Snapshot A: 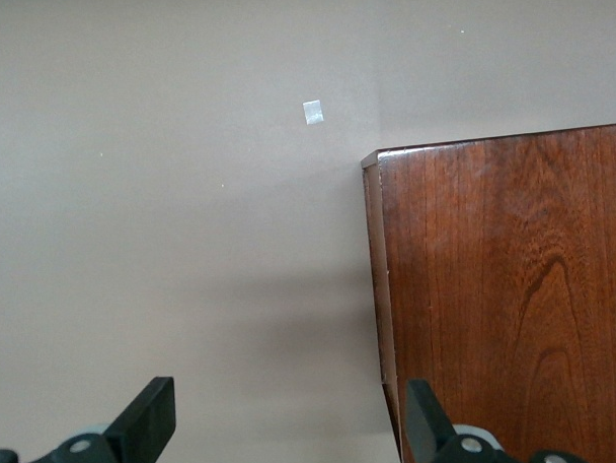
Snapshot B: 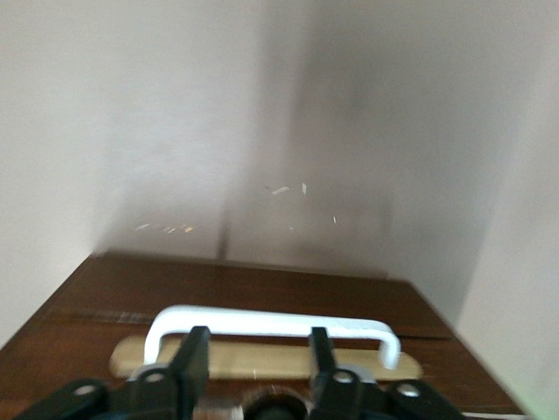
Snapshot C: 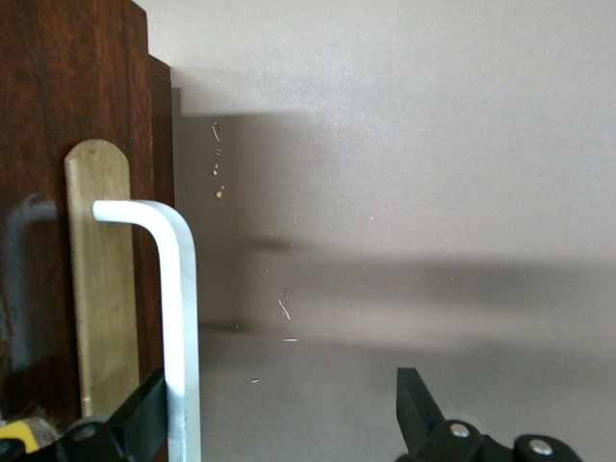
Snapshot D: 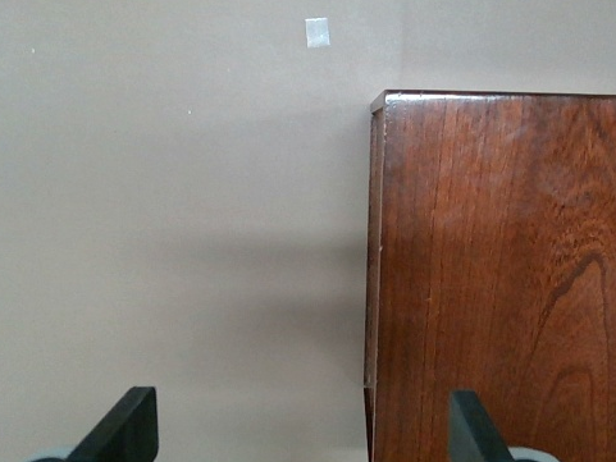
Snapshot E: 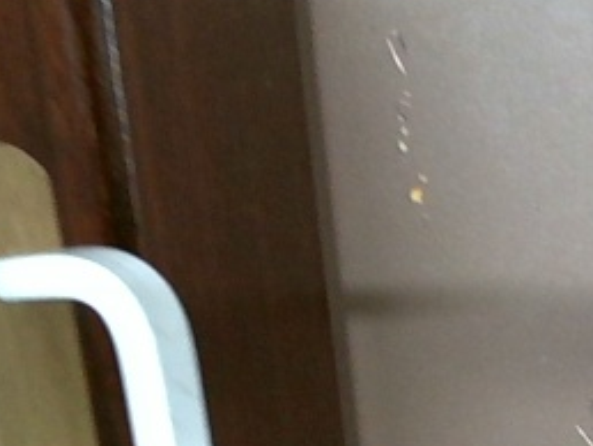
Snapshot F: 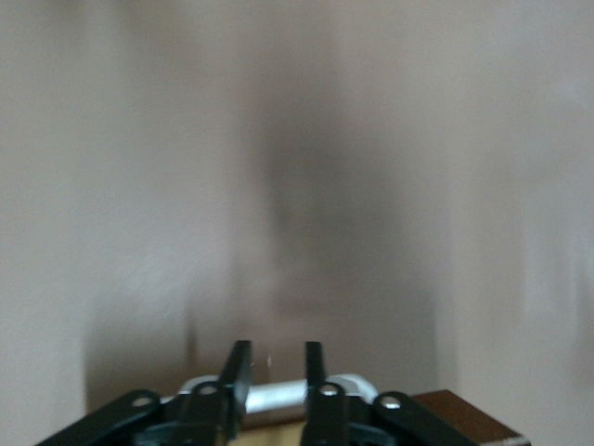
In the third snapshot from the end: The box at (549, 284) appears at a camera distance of 356 mm.
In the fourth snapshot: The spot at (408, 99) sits 337 mm from the camera.
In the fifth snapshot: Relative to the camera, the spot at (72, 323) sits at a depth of 178 mm.
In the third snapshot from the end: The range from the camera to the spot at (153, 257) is 590 mm.
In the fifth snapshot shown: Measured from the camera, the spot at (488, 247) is 285 mm away.
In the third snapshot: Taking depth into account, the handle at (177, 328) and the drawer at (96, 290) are 45 mm apart.
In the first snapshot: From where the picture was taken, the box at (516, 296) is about 361 mm away.
